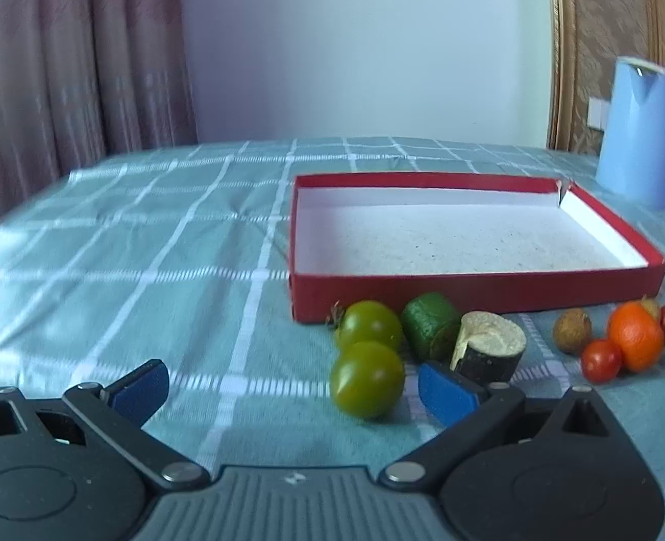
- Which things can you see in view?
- Green tomatoes, green and dark-skinned vegetable pieces, a small red tomato, an orange fruit, a brown nut-like item, a box, a blue jug, a curtain
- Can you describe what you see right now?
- My open gripper is over a cloth-covered surface with a shallow red and white box, several fruits and vegetables in front of it, and a light blue jug off to the right.
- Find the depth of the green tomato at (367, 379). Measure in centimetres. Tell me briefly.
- Its depth is about 15.5 centimetres.
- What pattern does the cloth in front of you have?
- It has a grid of pale lines on a blue-green background.
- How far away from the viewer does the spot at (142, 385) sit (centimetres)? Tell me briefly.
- About 10.6 centimetres from the camera.
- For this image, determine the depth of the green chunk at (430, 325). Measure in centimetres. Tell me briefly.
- Roughly 18.9 centimetres.
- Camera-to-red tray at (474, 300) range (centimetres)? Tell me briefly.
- The depth is 22.2 centimetres.
